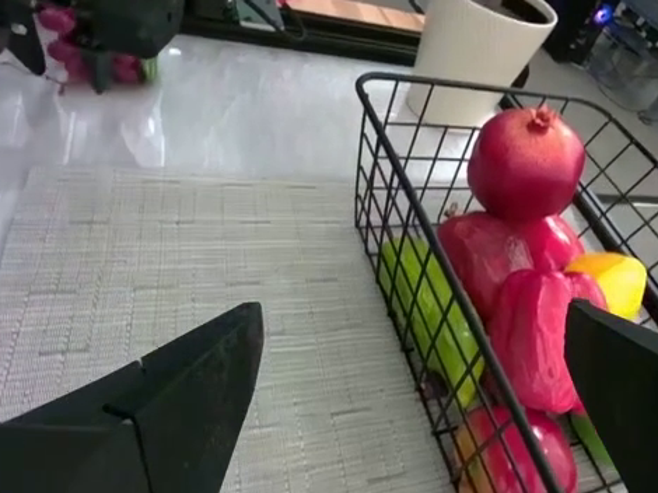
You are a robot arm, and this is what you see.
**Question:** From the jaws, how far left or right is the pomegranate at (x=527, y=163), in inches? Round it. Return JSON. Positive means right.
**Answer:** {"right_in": 3}

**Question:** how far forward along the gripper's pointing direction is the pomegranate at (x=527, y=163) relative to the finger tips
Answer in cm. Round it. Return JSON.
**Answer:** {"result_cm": 20}

